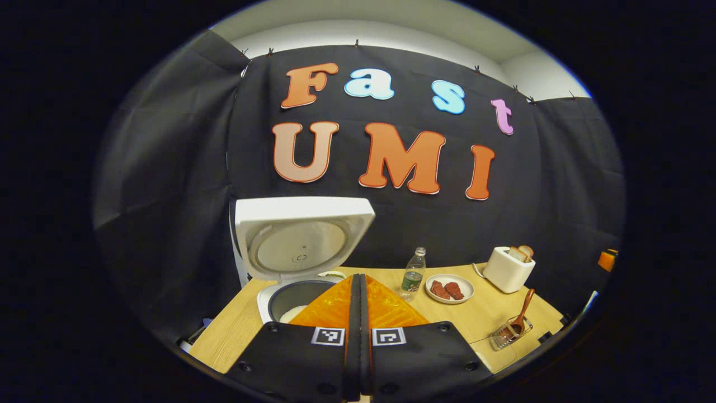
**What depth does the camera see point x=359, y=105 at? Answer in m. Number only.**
0.697

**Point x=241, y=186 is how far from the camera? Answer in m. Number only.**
0.797

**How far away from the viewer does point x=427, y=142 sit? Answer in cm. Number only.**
70.7

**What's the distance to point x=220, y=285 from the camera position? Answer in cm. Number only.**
67.5

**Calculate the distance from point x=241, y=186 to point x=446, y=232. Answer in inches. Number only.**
42.0

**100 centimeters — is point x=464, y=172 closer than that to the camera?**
Yes.

